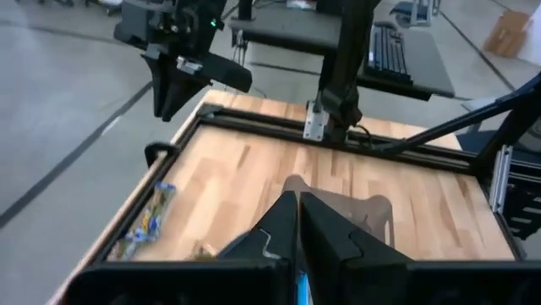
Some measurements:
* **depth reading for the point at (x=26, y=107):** 2.06 m
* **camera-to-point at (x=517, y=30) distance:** 3.27 m
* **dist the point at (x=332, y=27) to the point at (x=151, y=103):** 1.72 m
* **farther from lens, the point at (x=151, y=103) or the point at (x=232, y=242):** The point at (x=151, y=103)
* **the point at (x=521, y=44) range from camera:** 3.33 m
